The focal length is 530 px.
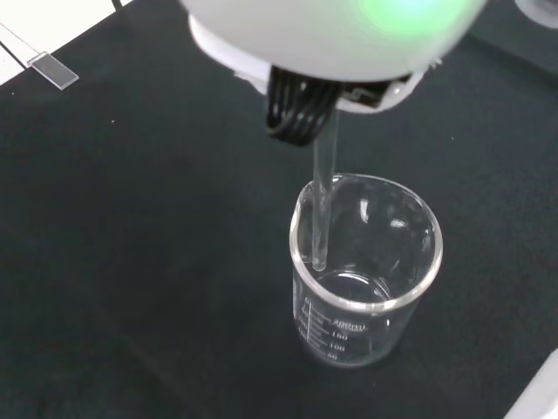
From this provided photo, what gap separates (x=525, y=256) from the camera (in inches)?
13.33

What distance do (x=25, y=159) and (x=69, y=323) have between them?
0.448 ft

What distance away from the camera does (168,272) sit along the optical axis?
33.7 centimetres

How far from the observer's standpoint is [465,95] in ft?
1.35

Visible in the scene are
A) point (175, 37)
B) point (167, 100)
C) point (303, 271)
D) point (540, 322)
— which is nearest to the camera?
point (303, 271)

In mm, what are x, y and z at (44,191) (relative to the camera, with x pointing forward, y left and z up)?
(372, 164, 13)

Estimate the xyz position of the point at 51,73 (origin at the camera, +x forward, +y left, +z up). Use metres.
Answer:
(0.433, 0.185, 0.110)

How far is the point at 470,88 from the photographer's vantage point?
1.363 feet

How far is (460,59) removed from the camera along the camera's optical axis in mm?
432

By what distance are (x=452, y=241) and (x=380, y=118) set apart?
112 millimetres

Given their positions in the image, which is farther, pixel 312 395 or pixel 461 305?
pixel 461 305

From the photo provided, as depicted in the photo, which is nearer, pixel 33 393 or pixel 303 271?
pixel 303 271

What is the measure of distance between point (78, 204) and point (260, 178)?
0.12 m

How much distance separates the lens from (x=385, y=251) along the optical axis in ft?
0.94

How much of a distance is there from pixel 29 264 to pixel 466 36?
0.38m

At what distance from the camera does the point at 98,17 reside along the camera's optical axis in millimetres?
466

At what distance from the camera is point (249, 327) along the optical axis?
0.32 meters

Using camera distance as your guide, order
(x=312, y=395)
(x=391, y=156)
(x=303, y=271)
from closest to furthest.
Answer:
(x=303, y=271)
(x=312, y=395)
(x=391, y=156)

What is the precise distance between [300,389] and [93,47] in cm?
32.6

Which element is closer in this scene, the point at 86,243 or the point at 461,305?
the point at 461,305

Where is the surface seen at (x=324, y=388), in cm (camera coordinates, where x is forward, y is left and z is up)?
(29.7, -2.4, -9.9)

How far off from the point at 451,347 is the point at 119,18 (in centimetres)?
37.7

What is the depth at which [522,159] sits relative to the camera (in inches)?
14.91
